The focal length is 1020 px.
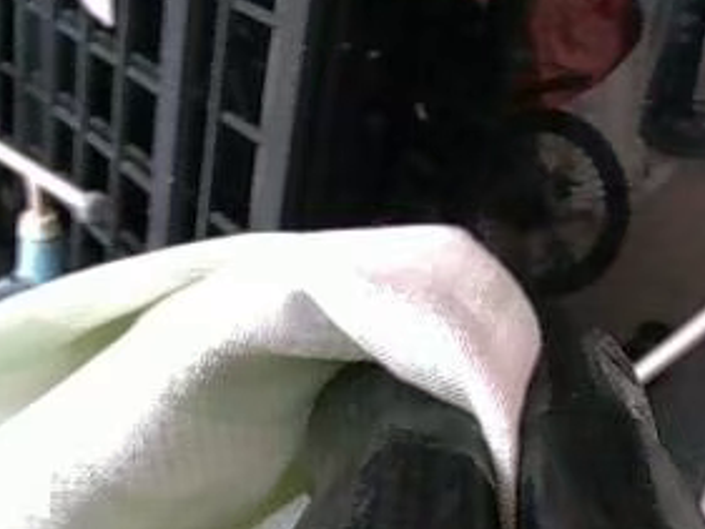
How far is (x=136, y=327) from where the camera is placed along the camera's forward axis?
3.99 inches

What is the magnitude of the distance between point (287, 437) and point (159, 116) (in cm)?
124.1

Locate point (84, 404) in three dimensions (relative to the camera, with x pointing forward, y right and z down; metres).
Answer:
(0.097, -0.025, 0.013)

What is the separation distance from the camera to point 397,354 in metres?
0.08

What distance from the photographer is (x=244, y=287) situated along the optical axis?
0.09 meters

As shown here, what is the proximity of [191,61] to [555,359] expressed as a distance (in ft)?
3.95

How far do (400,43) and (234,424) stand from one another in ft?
3.47

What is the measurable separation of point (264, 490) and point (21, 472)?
0.02 meters

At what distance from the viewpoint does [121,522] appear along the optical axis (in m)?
0.09

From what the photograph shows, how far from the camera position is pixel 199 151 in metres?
1.29

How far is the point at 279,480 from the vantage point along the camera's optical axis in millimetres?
91

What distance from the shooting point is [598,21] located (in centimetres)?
92.2

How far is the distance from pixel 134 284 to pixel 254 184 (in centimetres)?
109.4

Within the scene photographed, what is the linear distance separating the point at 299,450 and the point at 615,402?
0.03m

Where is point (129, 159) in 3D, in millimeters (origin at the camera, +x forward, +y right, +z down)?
(1415, -304, -144)

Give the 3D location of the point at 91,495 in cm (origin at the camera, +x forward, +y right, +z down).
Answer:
(9.0, -2.3, 2.0)

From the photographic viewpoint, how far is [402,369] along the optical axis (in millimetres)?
76

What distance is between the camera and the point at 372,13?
3.684 feet
